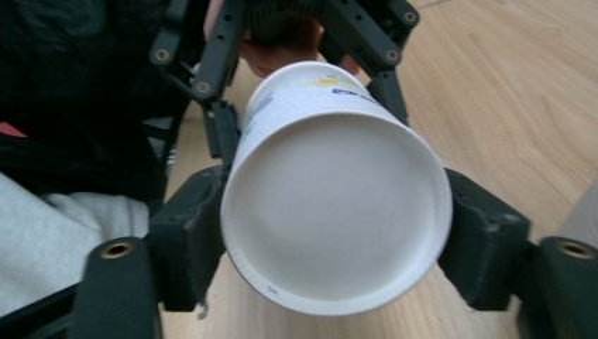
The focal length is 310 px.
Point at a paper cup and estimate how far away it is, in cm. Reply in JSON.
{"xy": [337, 208], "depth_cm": 7.3}
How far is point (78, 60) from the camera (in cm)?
27.3
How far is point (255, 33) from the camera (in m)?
0.166
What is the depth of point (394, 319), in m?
0.181
